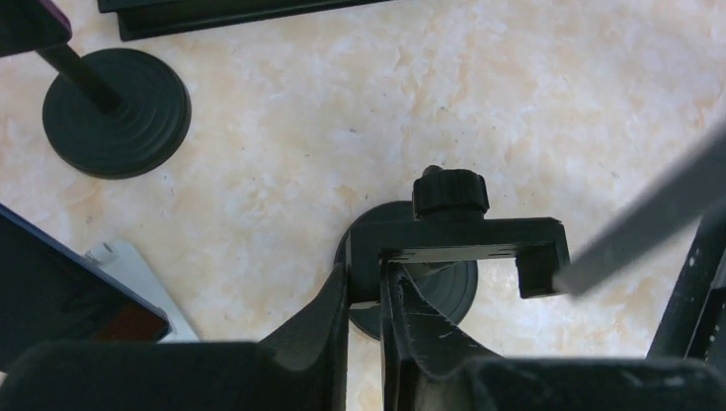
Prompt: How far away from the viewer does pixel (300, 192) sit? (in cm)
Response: Looks like 35.4 centimetres.

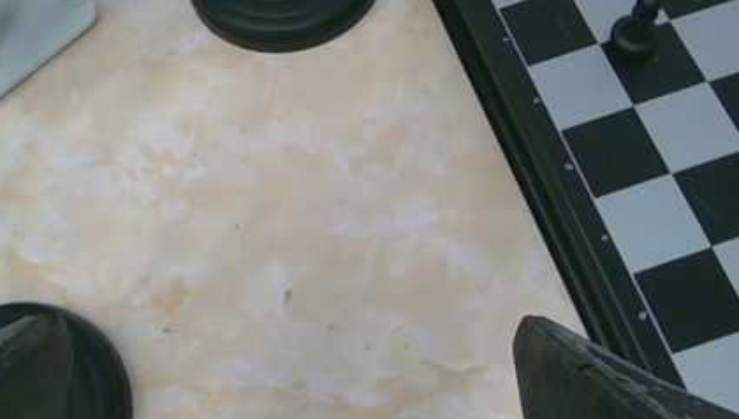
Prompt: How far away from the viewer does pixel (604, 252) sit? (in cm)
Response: Looks like 32.7 centimetres.

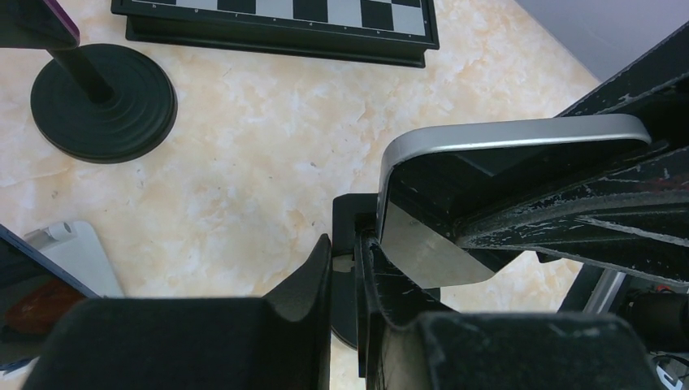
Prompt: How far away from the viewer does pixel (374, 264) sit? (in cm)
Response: Looks like 10.8 centimetres.

